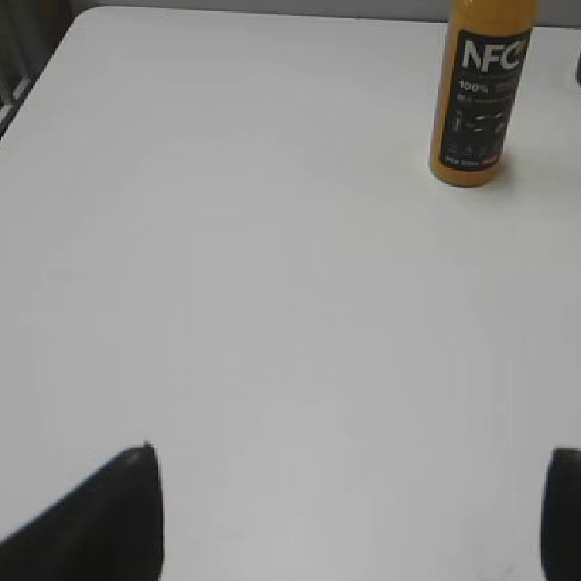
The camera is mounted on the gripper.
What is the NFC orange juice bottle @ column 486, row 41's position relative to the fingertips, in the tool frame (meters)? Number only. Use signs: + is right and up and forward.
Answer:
(0.086, 0.080, 0.358)
